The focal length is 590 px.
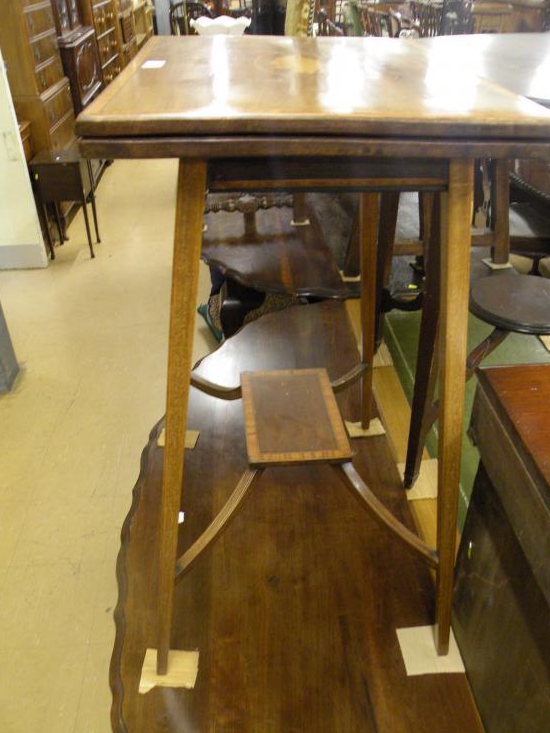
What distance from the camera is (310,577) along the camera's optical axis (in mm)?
1100

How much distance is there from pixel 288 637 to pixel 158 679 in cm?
22

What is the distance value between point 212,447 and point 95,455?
21.6 inches

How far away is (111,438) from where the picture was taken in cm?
183

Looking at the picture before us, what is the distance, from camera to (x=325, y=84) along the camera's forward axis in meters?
0.73

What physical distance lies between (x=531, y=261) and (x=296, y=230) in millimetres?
1170

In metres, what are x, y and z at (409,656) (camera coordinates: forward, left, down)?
(0.96, -0.22, 0.48)

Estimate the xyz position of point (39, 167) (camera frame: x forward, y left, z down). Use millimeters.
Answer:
(2732, 1100, -930)

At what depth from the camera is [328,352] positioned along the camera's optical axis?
5.55ft

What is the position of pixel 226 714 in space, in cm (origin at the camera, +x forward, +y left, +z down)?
(90, 7, 53)

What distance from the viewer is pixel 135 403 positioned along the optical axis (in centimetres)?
198

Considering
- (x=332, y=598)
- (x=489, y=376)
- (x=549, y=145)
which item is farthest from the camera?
(x=332, y=598)

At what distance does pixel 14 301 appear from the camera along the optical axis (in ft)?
8.59

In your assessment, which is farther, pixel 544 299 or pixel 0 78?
pixel 0 78

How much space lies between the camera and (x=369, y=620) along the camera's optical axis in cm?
103

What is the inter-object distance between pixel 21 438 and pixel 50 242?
4.86ft

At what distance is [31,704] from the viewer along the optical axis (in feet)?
3.84

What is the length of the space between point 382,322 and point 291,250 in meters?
0.52

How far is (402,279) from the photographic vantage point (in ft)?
7.25

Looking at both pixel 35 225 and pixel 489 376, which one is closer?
pixel 489 376

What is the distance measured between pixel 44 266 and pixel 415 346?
6.26 feet

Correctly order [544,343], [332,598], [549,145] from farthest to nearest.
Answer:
[544,343] → [332,598] → [549,145]
